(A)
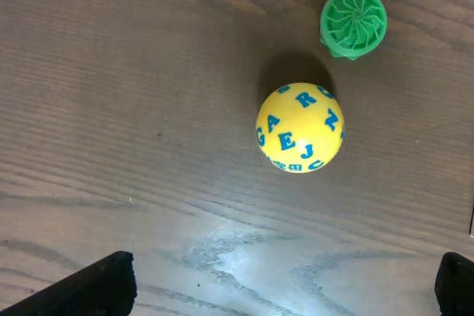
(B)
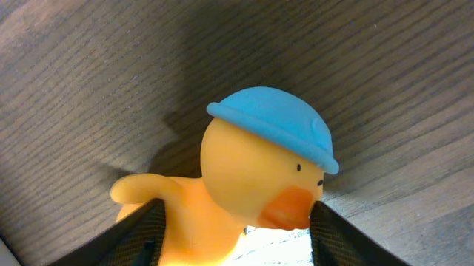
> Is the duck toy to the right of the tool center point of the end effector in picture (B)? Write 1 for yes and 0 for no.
1
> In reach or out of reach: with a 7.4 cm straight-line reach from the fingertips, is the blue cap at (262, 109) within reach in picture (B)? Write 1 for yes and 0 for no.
1
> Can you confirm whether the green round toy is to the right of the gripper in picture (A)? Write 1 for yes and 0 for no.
1
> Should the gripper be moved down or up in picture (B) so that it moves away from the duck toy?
down
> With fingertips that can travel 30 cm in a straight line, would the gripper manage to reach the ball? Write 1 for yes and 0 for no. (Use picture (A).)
1
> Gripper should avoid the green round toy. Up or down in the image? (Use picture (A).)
down
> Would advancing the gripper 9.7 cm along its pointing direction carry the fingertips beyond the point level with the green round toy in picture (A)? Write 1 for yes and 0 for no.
0
